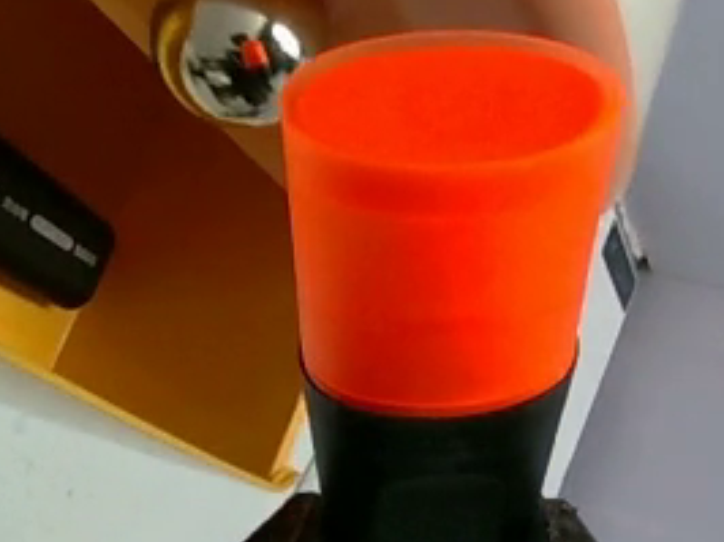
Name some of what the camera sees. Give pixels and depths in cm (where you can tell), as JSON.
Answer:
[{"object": "yellow drawer", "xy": [164, 407]}, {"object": "orange cap", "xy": [442, 257], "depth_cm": 8.9}]

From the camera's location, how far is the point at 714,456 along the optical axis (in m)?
0.916

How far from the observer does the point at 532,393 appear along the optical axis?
0.339 feet

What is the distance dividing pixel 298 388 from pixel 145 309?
4.7 cm

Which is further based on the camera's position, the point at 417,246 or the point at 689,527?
the point at 689,527

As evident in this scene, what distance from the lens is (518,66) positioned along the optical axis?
9.8 cm

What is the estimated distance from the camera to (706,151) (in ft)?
2.686

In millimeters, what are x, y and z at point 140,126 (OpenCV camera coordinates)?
(-54, -35, 277)

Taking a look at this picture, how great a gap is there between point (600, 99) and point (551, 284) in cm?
1.6

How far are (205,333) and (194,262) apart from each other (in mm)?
19

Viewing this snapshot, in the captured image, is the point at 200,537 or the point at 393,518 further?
the point at 200,537

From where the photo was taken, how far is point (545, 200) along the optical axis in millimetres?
87

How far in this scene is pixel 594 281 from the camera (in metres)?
0.889

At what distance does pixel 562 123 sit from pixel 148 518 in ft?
1.358

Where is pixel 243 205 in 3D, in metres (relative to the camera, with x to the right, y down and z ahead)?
(-0.027, -0.015, 0.261)

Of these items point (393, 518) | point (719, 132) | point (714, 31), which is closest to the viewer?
point (393, 518)

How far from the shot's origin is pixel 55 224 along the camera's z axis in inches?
9.85

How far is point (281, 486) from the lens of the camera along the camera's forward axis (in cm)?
23.7
